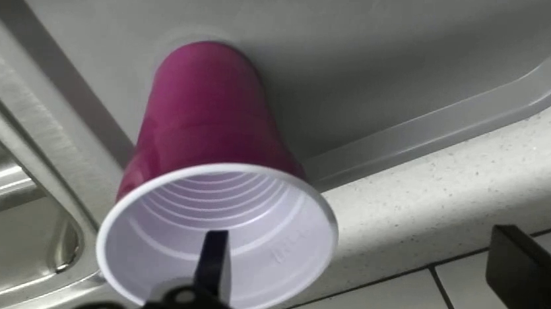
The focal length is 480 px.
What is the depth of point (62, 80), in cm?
24.7
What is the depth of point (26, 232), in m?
0.41
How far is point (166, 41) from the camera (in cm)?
25.0
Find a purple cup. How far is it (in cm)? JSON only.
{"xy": [213, 172], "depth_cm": 15.7}
